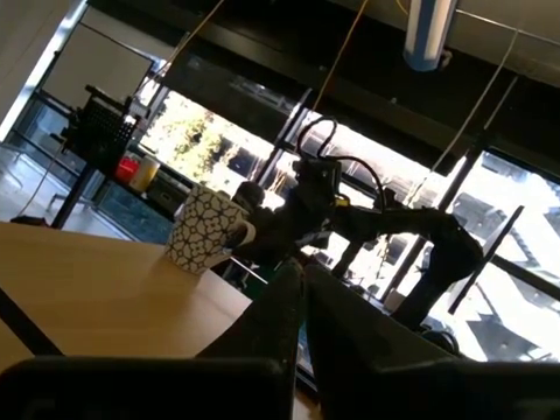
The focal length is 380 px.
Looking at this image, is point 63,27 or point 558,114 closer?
point 558,114

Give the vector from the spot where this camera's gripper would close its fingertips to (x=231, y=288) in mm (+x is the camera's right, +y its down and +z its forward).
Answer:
(-74, 91, 422)

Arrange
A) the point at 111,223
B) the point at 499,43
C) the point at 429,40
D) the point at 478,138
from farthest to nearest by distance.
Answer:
the point at 111,223 → the point at 478,138 → the point at 499,43 → the point at 429,40

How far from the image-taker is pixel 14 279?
0.240 m

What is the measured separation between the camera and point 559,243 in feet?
9.354

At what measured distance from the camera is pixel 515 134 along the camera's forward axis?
2.876m

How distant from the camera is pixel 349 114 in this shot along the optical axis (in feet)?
10.559

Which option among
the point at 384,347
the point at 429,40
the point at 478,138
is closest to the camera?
the point at 384,347

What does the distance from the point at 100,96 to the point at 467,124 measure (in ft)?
8.674

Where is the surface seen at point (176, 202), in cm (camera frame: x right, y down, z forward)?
(-59.2, -4.3, 213.7)

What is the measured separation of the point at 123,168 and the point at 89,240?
1.869m

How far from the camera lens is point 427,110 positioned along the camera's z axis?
302.4 centimetres

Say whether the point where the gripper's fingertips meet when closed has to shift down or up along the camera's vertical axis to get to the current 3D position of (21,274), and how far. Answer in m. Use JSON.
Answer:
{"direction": "down", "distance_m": 0.024}

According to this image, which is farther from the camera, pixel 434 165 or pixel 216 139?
pixel 216 139

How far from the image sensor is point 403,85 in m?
3.087

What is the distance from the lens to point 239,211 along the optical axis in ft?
1.597

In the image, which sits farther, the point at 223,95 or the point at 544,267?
the point at 223,95

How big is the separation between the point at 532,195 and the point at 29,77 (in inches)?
180.40

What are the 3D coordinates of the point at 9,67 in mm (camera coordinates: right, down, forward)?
(-2623, -1388, 3531)

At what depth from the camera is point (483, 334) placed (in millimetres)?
2941

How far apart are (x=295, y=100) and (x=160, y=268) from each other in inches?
121.94

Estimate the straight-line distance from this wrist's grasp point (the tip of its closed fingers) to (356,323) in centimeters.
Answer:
4.0

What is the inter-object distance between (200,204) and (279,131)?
2.955 m

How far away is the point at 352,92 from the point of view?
3178mm

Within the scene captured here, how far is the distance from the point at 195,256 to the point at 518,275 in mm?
3114

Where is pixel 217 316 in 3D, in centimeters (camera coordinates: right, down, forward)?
(-6.7, 11.4, 40.0)

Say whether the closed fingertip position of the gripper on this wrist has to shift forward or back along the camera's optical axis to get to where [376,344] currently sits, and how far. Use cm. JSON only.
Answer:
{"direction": "back", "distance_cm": 4.7}
